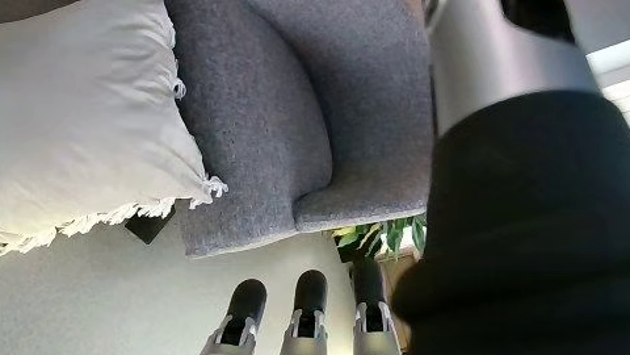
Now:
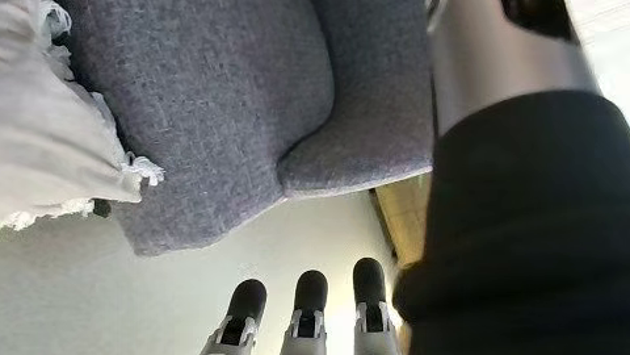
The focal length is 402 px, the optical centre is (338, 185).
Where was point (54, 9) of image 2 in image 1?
[178, 84]
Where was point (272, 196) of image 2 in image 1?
[288, 225]
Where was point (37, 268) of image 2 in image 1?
[96, 271]
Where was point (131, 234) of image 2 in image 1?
[189, 236]
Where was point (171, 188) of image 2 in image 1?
[229, 200]
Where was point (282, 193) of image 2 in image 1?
[295, 226]
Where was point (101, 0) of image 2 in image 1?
[208, 82]
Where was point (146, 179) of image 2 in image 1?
[214, 192]
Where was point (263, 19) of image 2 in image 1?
[291, 109]
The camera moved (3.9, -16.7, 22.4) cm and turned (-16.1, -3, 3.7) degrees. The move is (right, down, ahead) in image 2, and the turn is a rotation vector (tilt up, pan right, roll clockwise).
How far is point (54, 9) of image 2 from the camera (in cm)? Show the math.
Match in image 1: (178, 84)
Lens distortion: small
Without the rotation = (178, 84) rotated by (16.1, 3, -3.7) degrees = (175, -34)
Parallax in x = 175 - 54 = 121 px
Pixels from centre = 175 - 338 = -163 px
Depth = (focal length × move right - pixels from centre × move ahead) / parallax = (402 × 3.9 - (-163) × 22.4) / 121 = (1567.8 - (-3651.2)) / 121 = 5219 / 121 = 43.1 cm
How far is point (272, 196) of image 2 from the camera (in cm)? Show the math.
Match in image 1: (288, 225)
Lens distortion: small
Without the rotation = (288, 225) rotated by (16.1, 3, -3.7) degrees = (308, 114)
Parallax in y = 114 - 196 = -82 px
Pixels from centre = 114 - 185 = -71 px
Depth = (focal length × move down - pixels from centre × move ahead) / parallax = (402 × (-16.7) - (-71) × 22.4) / (-82) = (-6713.4 - (-1590.4)) / (-82) = -5123 / (-82) = 62.5 cm
